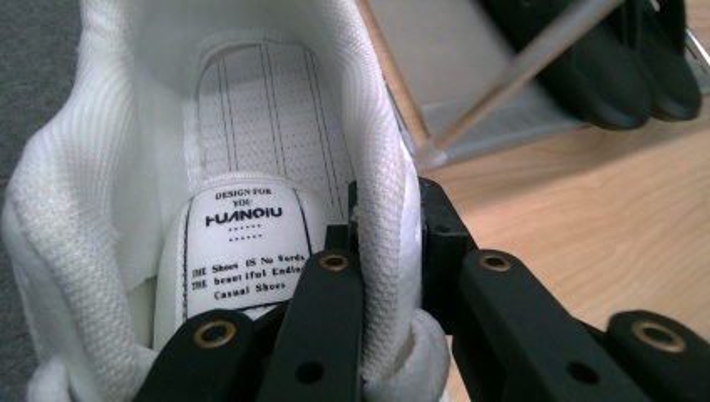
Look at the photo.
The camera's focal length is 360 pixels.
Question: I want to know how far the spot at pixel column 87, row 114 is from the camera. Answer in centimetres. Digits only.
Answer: 9

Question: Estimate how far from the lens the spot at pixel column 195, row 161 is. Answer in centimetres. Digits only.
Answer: 16

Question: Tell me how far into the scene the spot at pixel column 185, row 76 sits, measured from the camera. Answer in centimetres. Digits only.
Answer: 16

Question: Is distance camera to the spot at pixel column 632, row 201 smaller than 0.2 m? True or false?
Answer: false

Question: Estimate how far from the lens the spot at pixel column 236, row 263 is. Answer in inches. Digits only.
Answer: 4

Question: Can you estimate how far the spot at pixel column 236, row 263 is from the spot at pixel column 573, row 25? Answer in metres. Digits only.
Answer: 0.14

